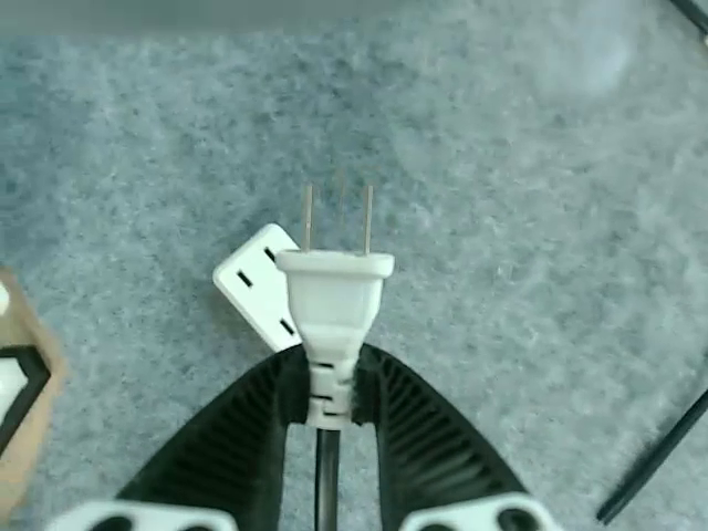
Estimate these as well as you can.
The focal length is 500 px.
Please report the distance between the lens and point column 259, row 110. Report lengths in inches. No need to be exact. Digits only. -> 7
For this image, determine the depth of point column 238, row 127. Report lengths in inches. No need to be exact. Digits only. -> 7
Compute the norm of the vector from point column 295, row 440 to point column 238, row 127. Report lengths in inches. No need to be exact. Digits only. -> 5
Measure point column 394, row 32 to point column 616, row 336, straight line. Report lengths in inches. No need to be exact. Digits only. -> 6
